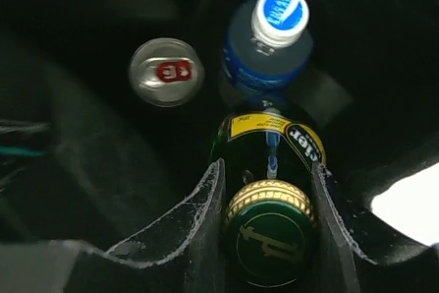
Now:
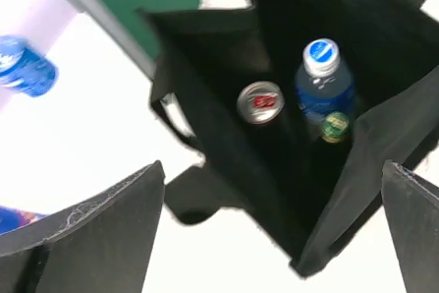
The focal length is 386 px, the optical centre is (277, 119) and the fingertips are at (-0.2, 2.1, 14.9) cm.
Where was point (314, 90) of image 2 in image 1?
[255, 61]
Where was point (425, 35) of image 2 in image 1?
out of view
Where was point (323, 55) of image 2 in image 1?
[284, 17]
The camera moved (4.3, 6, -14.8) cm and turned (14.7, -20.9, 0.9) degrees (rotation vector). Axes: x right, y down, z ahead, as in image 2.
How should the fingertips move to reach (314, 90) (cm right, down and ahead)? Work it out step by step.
Match in image 1: (255, 61)
Lens distortion: small
Without the rotation = (255, 61) rotated by (-14.7, 20.9, -0.9) degrees = (400, 161)
Shift in x = 400 - 314 = 86 px
Pixels from centre = 400 - 277 = 123 px
Depth = (focal length * move right - pixels from centre * move ahead) / shift = (386 * 4.3 - 123 * (-14.8)) / 86 = (1659.8 - (-1820.4)) / 86 = 3480.2 / 86 = 40.5 cm
Right of the camera = (x - centre x) * depth / focal length = (314 - 277) * 40.5 / 386 = 3.9 cm
Down from the camera = (y - centre y) * depth / focal length = (90 - 119) * 40.5 / 386 = -3.0 cm
Offset = (right, down, depth) - fingertips = (3.9, -3.0, 40.5) - (-0.2, 2.1, 14.9) = (4.1, -5.1, 25.6) cm
Would the fingertips close on that exact spot? no
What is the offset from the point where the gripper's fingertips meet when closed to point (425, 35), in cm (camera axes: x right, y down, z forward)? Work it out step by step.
Match in image 1: out of view, so can't triangulate
Depth: about 28.3 cm
Right of the camera: about 11.0 cm
Down from the camera: about -6.2 cm
Offset = (right, down, depth) - fingertips = (11.0, -6.2, 28.3) - (-0.2, 2.1, 14.9) = (11.2, -8.3, 13.4) cm
Would the fingertips close on that exact spot? no
